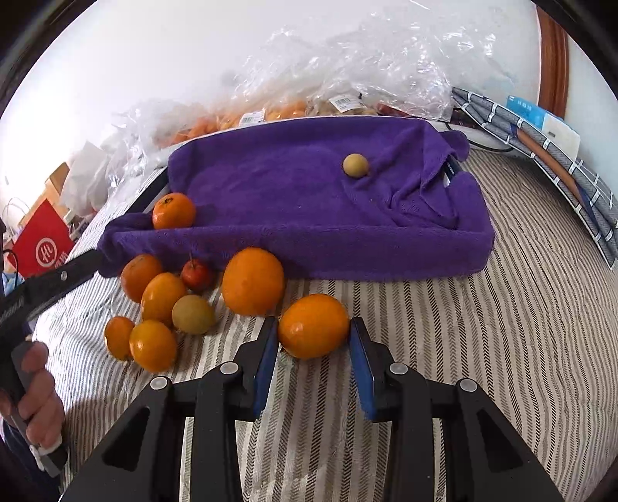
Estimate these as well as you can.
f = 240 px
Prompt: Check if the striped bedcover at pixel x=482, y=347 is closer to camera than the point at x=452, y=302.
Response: yes

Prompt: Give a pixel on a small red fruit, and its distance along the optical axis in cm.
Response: x=197, y=274, 15.3 centimetres

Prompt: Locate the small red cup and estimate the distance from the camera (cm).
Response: not in view

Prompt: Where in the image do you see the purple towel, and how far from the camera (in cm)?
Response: x=290, y=192, 21.2 centimetres

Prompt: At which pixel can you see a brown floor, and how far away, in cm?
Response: not in the image

